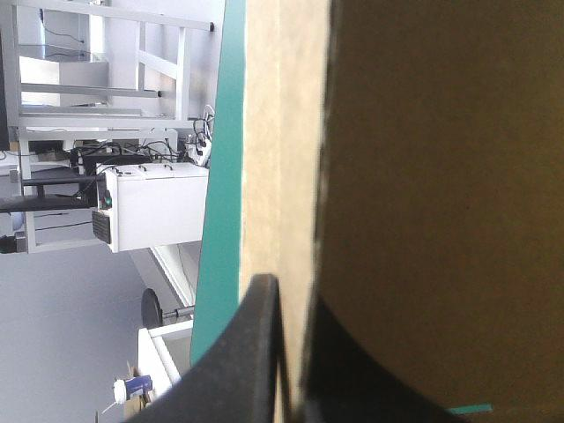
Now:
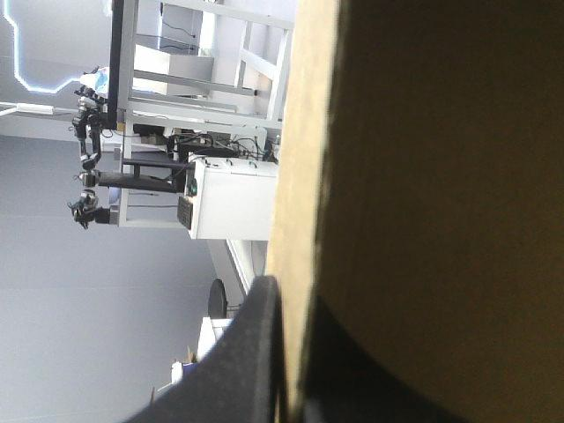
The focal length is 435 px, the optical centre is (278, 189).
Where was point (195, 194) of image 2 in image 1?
[110, 206]
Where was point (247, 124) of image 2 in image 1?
[155, 127]
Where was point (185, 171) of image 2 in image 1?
[95, 184]
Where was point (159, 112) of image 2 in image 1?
[55, 125]
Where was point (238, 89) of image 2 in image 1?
[140, 92]
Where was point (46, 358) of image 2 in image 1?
out of view
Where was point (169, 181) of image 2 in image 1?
[79, 197]
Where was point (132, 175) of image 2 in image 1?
[36, 196]
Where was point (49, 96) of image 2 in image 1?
out of view
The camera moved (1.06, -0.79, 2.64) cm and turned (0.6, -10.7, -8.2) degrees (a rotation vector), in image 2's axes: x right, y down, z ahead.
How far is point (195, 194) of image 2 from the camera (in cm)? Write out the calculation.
Same point in image 1: (110, 206)
Lens distortion: small
Without the rotation = (110, 206) rotated by (-0.6, 10.7, 8.2) degrees = (197, 192)
Shift in x = 197 - 195 = 2 px, too small to triangulate
Depth by eye ≈ 253.5 cm
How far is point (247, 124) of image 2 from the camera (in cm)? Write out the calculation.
Same point in image 1: (155, 127)
Lens distortion: small
Without the rotation = (155, 127) rotated by (-0.6, 10.7, 8.2) degrees = (248, 123)
Shift in x = 248 - 247 = 1 px, too small to triangulate
Depth by eye ≈ 297.5 cm
